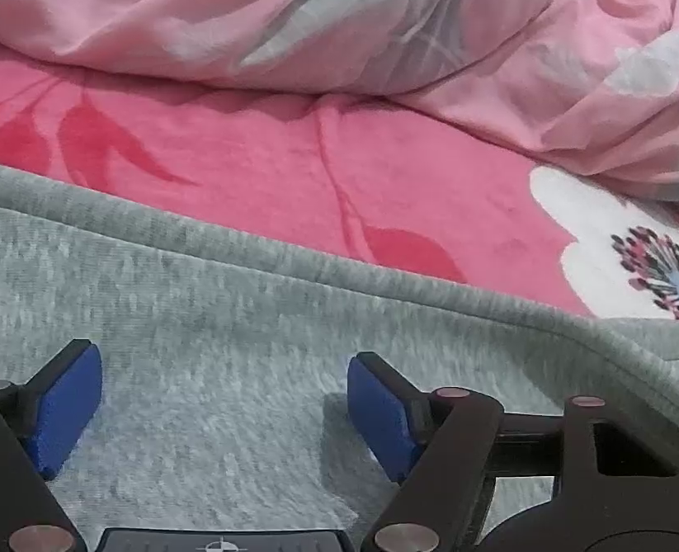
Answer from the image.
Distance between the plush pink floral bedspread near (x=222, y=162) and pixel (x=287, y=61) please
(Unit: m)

Just about 0.077 m.

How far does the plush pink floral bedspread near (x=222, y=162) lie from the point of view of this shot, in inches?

Maybe 11.0 in.

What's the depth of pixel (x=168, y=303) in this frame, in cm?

The depth is 16.8 cm.

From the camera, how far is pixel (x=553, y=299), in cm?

Approximately 29.9 cm.

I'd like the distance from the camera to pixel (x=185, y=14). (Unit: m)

About 0.283 m.

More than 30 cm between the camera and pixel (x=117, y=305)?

No

